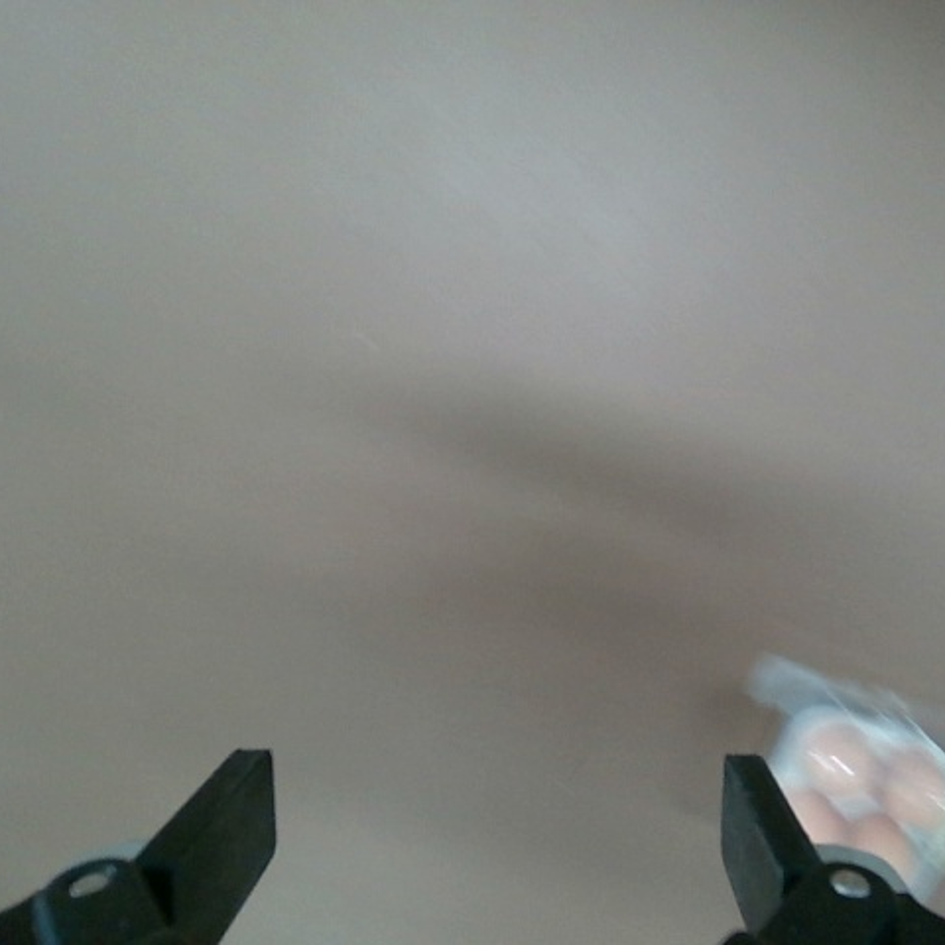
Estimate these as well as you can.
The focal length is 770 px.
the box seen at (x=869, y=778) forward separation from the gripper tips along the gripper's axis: 0.263 metres
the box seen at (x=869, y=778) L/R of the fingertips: Right
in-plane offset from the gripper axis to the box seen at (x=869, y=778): 0.194 metres to the right / 0.133 metres down
